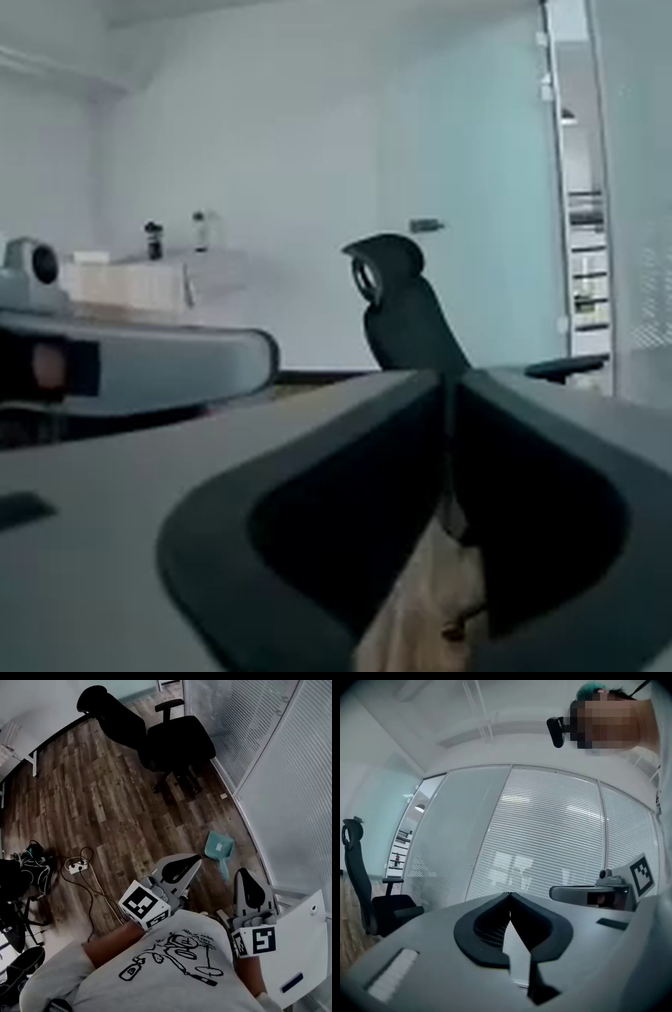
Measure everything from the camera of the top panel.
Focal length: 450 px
Distance of the spot at <185, 113> from the lens? Use a full sentence.
From the look of it, the spot at <185, 113> is 2.82 metres from the camera.
What's the distance between the spot at <270, 13> and the spot at <460, 217>? Reply in plain English.
Straight-line distance, the spot at <270, 13> to the spot at <460, 217>: 1.85 metres.
Which has the larger distance to the camera, the spot at <270, 13> or the spot at <128, 60>? Use a full sentence.
From the camera's viewpoint, the farther of the spot at <270, 13> and the spot at <128, 60> is the spot at <128, 60>.
What's the range from the camera to the spot at <486, 19>? Use a full sentence.
The camera sees the spot at <486, 19> at a depth of 2.08 metres.
